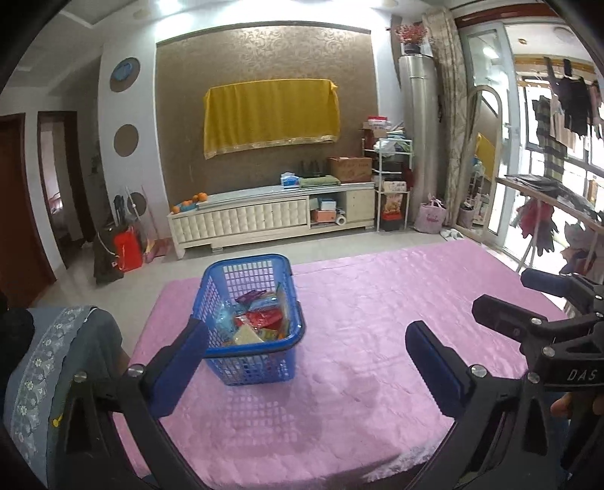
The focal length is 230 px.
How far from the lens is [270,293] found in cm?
41.9

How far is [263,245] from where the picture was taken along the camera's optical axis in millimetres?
1576

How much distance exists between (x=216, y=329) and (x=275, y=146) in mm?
1567

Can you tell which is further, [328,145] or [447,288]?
[328,145]

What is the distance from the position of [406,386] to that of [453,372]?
263 mm

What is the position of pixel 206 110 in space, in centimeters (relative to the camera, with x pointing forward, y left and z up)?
(129.8, 70.6, 101.5)

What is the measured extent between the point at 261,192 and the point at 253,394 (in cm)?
139.5

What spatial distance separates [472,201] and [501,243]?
723mm

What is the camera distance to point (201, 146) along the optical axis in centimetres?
148.9

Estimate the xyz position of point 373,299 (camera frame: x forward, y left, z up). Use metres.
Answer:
(0.441, -0.135, -0.092)

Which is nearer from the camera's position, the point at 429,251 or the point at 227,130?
the point at 429,251

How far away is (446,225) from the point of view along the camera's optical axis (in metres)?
1.696

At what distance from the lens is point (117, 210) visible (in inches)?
53.63

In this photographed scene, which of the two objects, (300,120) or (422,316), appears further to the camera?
(300,120)

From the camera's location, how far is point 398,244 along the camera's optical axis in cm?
149.5

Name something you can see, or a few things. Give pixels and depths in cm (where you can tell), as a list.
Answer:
- pink cloth (377, 323): 38.2 cm
- blue plastic basket (211, 286): 39.6 cm
- white TV cabinet (272, 218): 155.0 cm
- grey embroidered cover (56, 362)

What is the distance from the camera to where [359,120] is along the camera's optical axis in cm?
159.8

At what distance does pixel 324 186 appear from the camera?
1.538 meters
